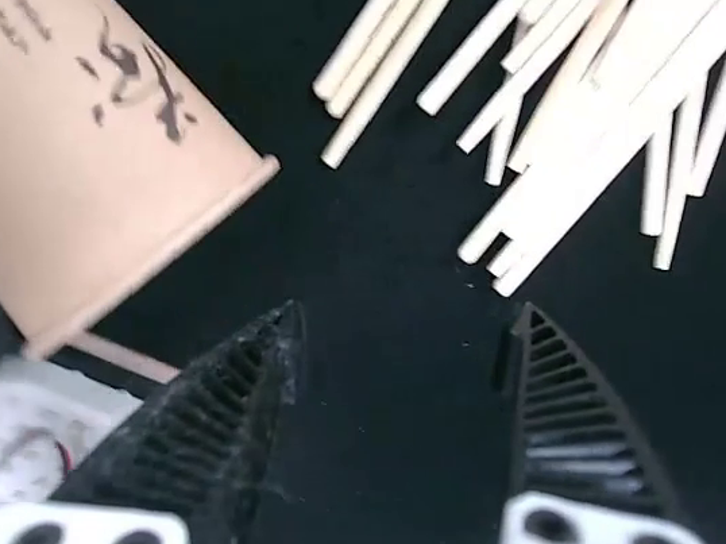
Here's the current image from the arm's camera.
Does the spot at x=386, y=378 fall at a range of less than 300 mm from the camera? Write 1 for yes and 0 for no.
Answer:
1
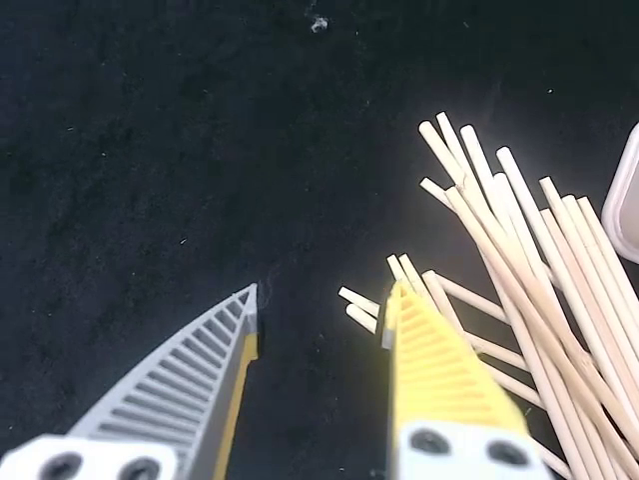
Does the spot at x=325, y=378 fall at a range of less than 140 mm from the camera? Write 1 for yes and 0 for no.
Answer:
0
